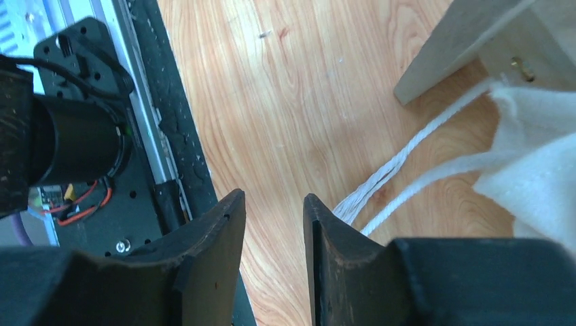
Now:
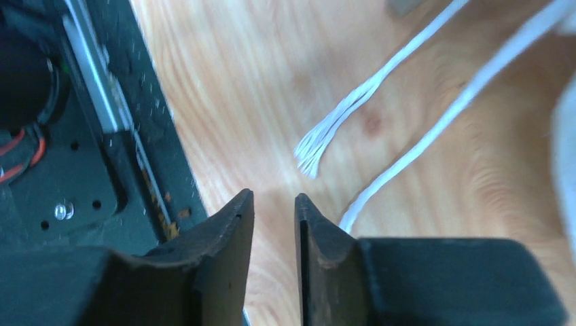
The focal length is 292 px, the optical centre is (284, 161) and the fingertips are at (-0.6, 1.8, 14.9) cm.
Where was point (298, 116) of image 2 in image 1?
[314, 182]
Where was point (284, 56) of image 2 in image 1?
[305, 129]
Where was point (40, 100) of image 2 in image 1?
[110, 159]
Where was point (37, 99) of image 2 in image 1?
[107, 158]
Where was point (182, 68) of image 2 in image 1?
[219, 134]
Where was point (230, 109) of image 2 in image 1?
[258, 171]
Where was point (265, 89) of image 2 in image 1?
[288, 157]
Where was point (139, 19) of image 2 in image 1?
[187, 91]
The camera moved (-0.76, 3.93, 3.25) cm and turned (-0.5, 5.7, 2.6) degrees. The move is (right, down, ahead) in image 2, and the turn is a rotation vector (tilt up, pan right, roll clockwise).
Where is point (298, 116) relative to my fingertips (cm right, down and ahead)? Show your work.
Match in image 1: (314, 182)
Lens distortion: small
Without the rotation = (314, 182) rotated by (0.5, -5.7, -2.6) degrees = (286, 179)
Parallax in y = 179 - 116 = 63 px
Pixels from centre = 179 - 161 = 18 px
Depth = (focal length · move down - pixels from centre · move ahead) / parallax = (292 · 3.93 - 18 · 3.25) / 63 = (1147.56 - 58.5) / 63 = 1089.06 / 63 = 17.3 cm
Right of the camera = (x - centre x) · depth / focal length = (298 - 284) · 17.3 / 292 = 0.8 cm
Down from the camera = (y - centre y) · depth / focal length = (116 - 161) · 17.3 / 292 = -2.7 cm
Offset = (right, down, depth) - fingertips = (0.8, -2.7, 17.3) - (-0.6, 1.8, 14.9) = (1.4, -4.5, 2.4) cm
Would closing now pinch that exact spot? no
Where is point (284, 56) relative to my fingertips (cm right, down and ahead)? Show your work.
Match in image 1: (305, 129)
Lens distortion: small
Without the rotation = (305, 129) rotated by (0.5, -5.7, -2.6) degrees = (274, 126)
Parallax in y = 126 - 56 = 70 px
Pixels from centre = 126 - 161 = -35 px
Depth = (focal length · move down - pixels from centre · move ahead) / parallax = (292 · 3.93 - (-35) · 3.25) / 70 = (1147.56 - (-113.75)) / 70 = 1261.31 / 70 = 18.0 cm
Right of the camera = (x - centre x) · depth / focal length = (284 - 284) · 18.0 / 292 = 0.0 cm
Down from the camera = (y - centre y) · depth / focal length = (56 - 161) · 18.0 / 292 = -6.5 cm
Offset = (right, down, depth) - fingertips = (0.0, -6.5, 18.0) - (-0.6, 1.8, 14.9) = (0.6, -8.3, 3.1) cm
Would closing now pinch that exact spot? no
